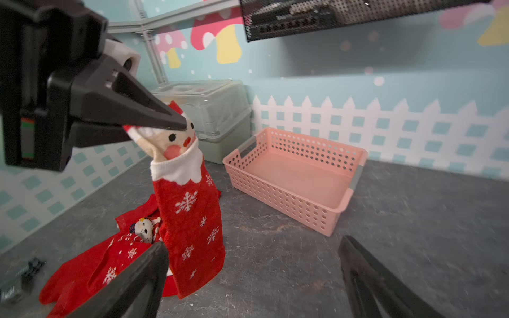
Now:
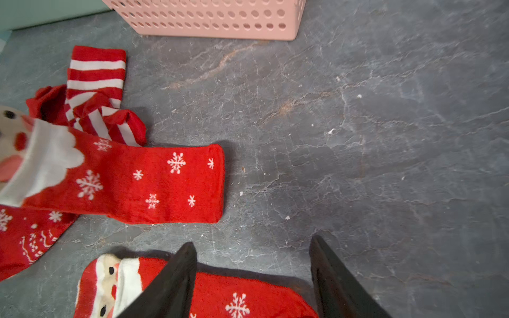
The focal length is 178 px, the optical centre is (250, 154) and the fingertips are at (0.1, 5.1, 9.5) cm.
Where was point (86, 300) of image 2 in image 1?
out of view
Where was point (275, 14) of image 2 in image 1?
[320, 216]
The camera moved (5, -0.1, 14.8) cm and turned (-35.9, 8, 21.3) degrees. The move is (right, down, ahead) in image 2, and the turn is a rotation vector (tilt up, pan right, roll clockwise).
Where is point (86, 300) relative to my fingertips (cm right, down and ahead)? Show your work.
In image 1: out of view, so can't triangulate
Depth by eye ≈ 19.6 cm
Right of the camera ≈ -18.1 cm
Down from the camera ≈ 15.1 cm
Offset = (right, down, depth) - fingertips = (-18.1, 15.1, 19.6) - (0.1, 5.1, 9.5) = (-18.2, 10.0, 10.1) cm
Would the fingertips close on that exact spot? no
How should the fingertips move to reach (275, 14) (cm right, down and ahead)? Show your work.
In image 1: (320, 216)
Lens distortion: small, but non-square pixels can throw off triangulation
Depth by eye ≈ 19.9 cm
Right of the camera ≈ 2.9 cm
Down from the camera ≈ -14.6 cm
Offset = (right, down, depth) - fingertips = (2.9, -14.6, 19.9) - (0.1, 5.1, 9.5) = (2.8, -19.7, 10.4) cm
Would the fingertips close on that exact spot? no
